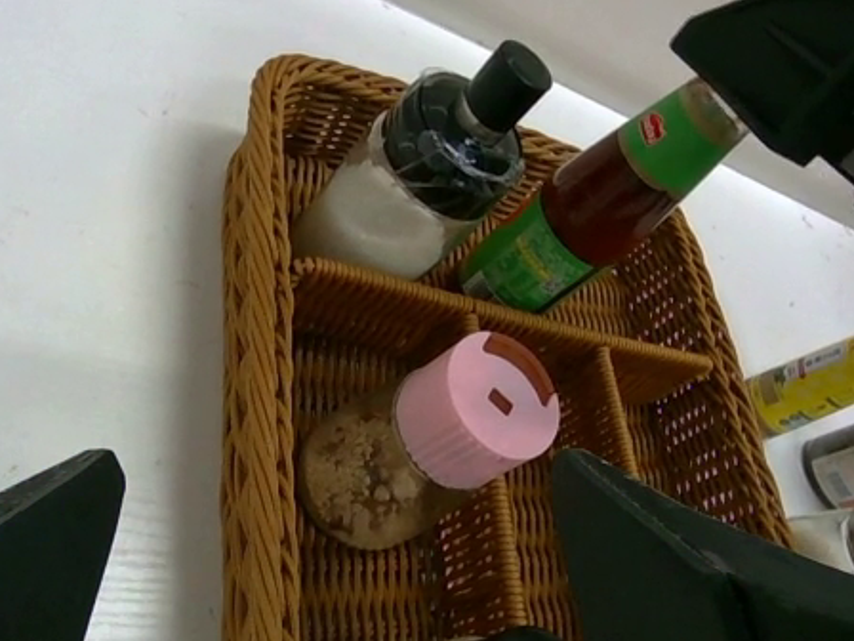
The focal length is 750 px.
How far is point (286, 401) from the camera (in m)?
0.272
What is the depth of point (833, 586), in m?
0.077
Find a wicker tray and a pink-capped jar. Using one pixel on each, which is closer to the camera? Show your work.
Wicker tray: at (639, 353), depth ~ 39.0 cm
Pink-capped jar: at (405, 451), depth ~ 26.2 cm
Compare the depths: 26.2 < 39.0
Answer: pink-capped jar
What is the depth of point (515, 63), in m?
0.269
